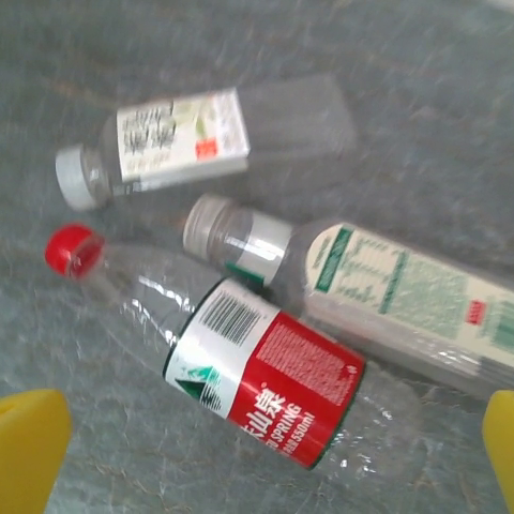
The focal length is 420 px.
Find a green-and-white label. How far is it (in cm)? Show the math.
Location: (359, 268)
Edge pixels: (410, 327), (436, 260)
Apparent span = √((436 - 410)² + (327 - 260)²) = 72 px
Physical span ≈ 3.9 cm
Depth = focal length × physical span / apparent span = 420 × 3.9 / 72 = 22.8 cm
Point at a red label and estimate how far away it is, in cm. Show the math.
Location: (297, 390)
Edge pixels: (265, 443), (324, 337)
Apparent span = √((324 - 265)² + (443 - 337)²) = 121 px
Physical span ≈ 6.1 cm
Depth = focal length × physical span / apparent span = 420 × 6.1 / 121 = 21.2 cm
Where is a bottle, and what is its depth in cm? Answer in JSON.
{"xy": [425, 313], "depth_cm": 21.0}
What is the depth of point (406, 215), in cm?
30.3
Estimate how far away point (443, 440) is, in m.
0.248
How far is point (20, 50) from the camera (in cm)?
35.7
